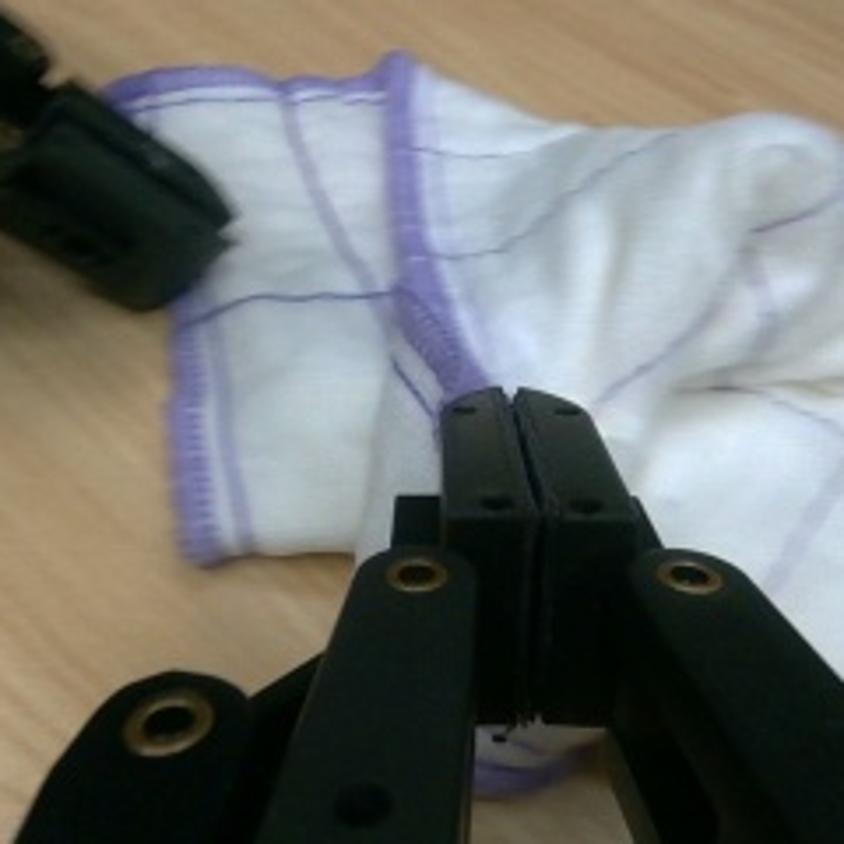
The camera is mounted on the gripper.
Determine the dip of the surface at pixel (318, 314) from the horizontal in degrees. 6
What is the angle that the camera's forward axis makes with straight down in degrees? 36
